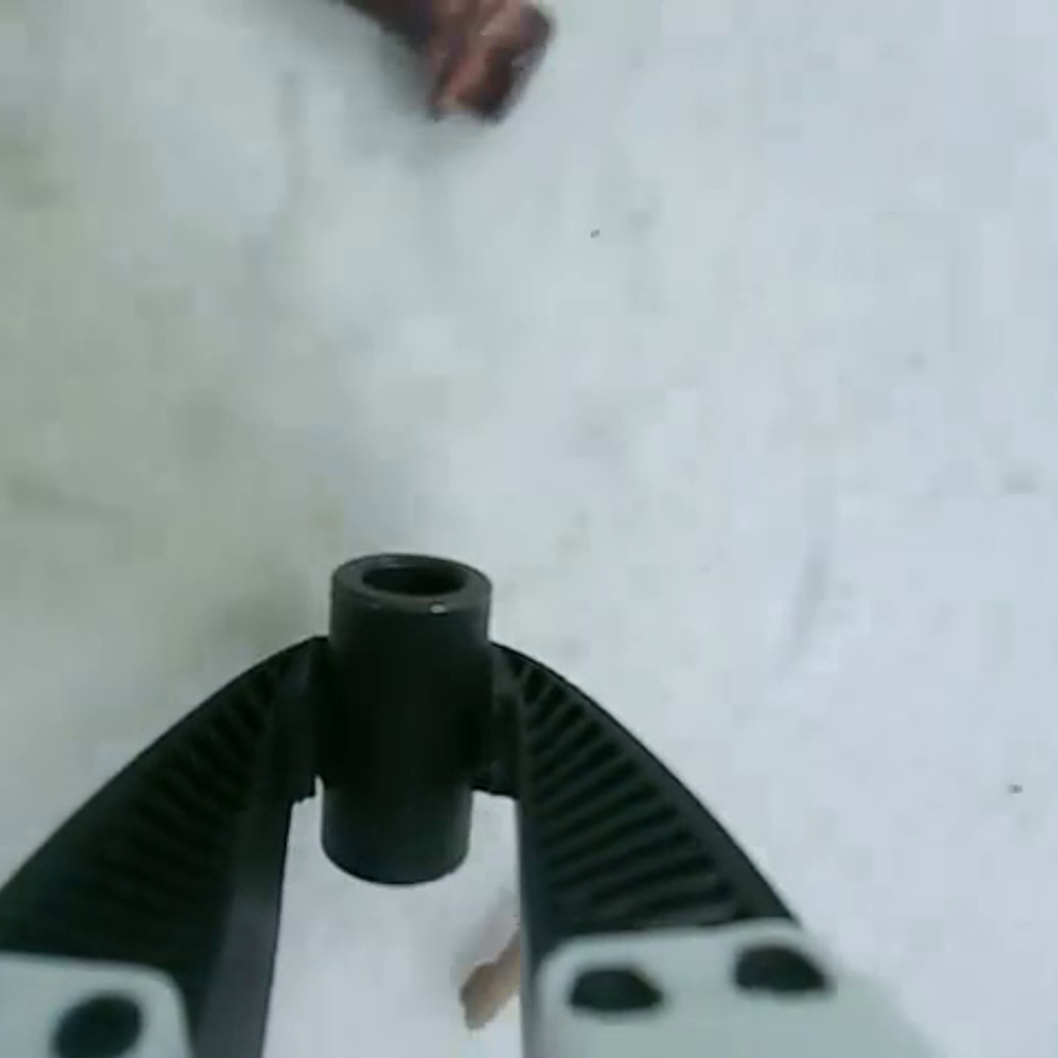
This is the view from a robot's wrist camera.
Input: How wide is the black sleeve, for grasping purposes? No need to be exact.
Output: 2 centimeters
